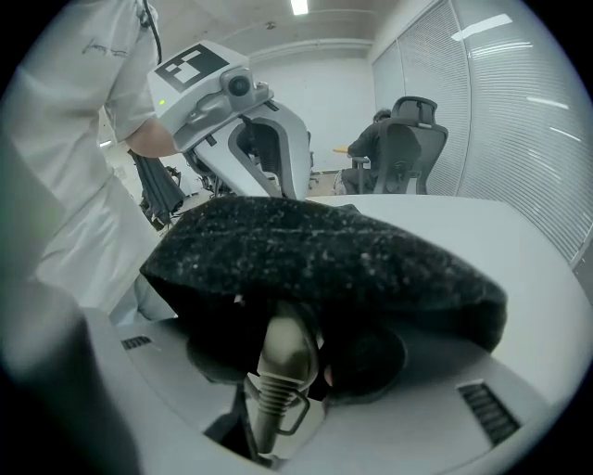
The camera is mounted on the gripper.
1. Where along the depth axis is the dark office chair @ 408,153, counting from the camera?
About 26.7 inches.
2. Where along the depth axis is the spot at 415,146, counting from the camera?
About 24.6 inches.
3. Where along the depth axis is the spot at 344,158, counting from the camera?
About 102.5 inches.
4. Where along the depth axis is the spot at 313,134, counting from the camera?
About 97.4 inches.
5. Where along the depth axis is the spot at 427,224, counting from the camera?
About 9.0 inches.
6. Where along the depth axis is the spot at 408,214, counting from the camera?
About 10.4 inches.
